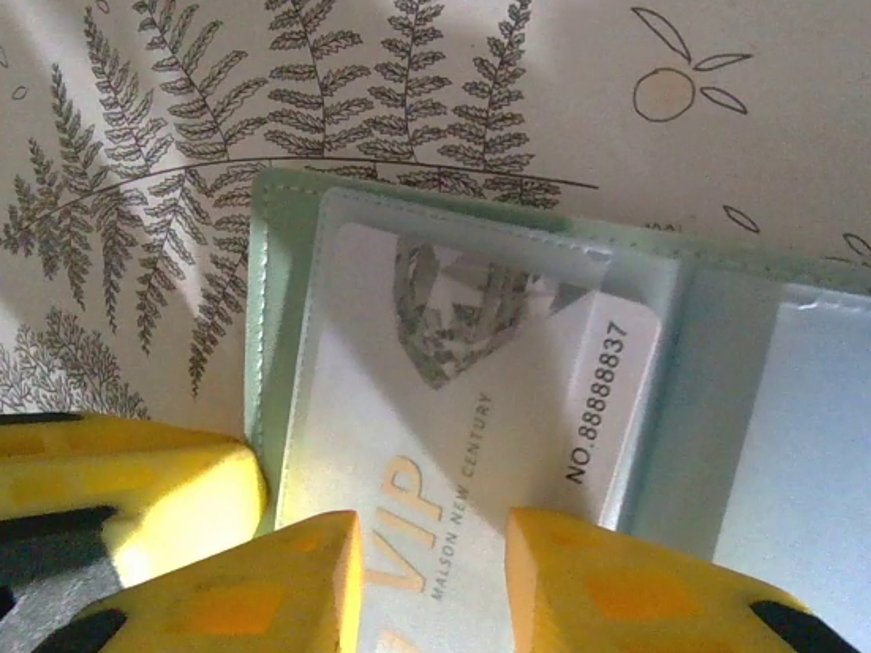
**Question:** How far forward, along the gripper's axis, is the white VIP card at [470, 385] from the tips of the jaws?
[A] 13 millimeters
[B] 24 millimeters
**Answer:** A

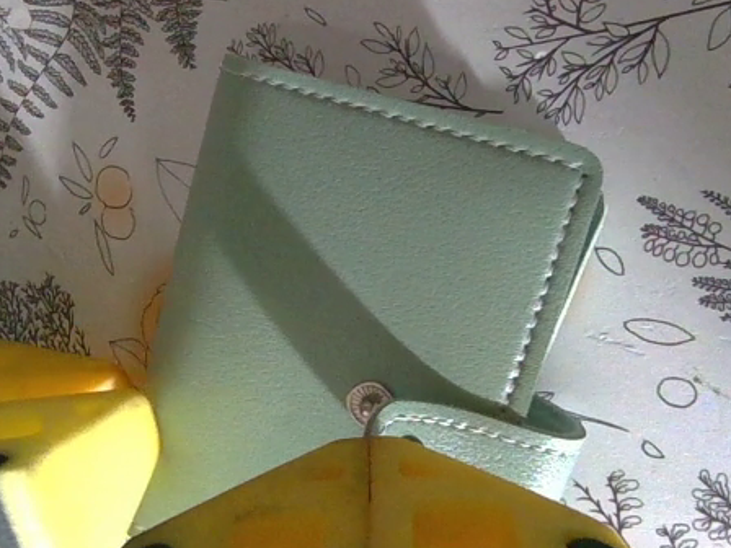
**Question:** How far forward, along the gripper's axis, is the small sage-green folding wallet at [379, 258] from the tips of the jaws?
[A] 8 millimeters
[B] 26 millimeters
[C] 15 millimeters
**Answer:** B

